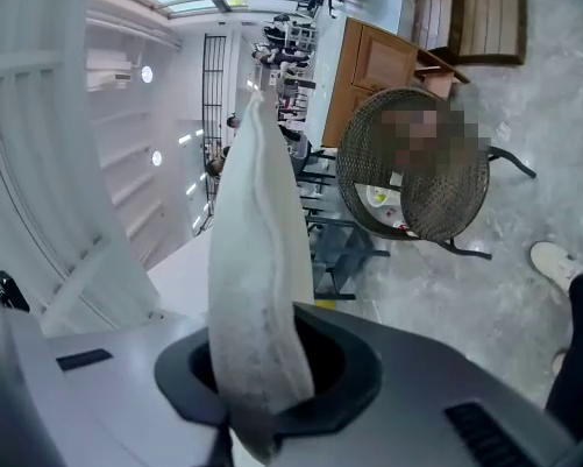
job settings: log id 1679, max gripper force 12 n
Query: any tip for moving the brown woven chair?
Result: grip it by its sturdy frame and lift it rather than dragging it across the floor.
Query: Quick one: depth of the surface at (127, 209), in metres? Just the number.
Result: 4.49
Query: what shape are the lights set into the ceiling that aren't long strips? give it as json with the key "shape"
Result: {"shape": "round"}
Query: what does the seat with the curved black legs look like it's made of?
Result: woven wicker or rattan
Query: the depth at the surface at (160, 107), in metres? Just the number.
Result: 4.39
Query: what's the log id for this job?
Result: the log id is 1679.
Query: How long would a straight line from the chair @ (418, 169) to the surface at (114, 239) be, in metres? Just the number.
Result: 2.64
